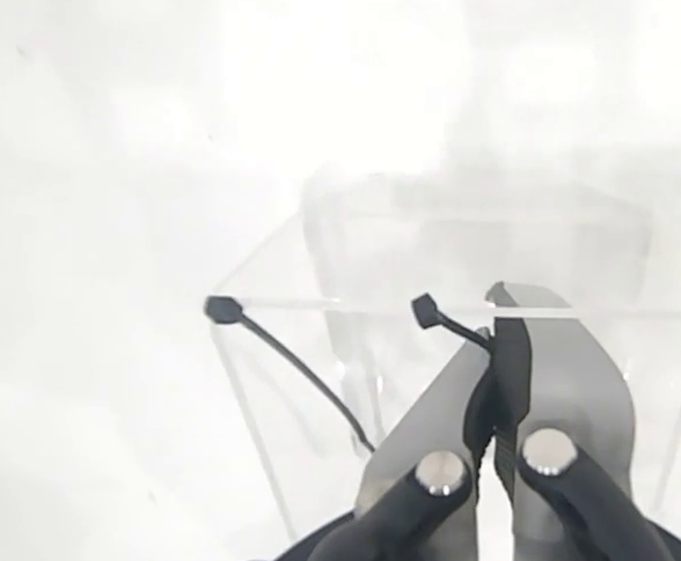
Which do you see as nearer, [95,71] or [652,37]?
[652,37]

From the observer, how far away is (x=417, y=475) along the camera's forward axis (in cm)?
8.3

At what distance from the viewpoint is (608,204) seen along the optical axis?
0.11 metres

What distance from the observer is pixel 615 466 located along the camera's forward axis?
81mm

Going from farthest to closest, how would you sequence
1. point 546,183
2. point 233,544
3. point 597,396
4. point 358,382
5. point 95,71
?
point 233,544, point 358,382, point 95,71, point 546,183, point 597,396

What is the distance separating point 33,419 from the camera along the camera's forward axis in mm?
208

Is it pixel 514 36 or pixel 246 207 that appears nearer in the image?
pixel 514 36

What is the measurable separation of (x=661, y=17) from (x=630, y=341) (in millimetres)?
77

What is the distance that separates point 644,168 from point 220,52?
88 mm

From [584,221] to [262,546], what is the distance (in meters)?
0.19

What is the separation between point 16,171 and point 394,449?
0.11m

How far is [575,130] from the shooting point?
0.10 metres

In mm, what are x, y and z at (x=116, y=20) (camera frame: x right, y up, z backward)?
(-37, 48, -123)

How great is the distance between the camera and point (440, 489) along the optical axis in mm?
79

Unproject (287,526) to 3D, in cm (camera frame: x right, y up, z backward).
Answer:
(-1.8, -9.5, -21.1)

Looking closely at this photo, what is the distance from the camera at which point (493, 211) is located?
11.7cm

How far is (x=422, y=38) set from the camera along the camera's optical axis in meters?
0.10
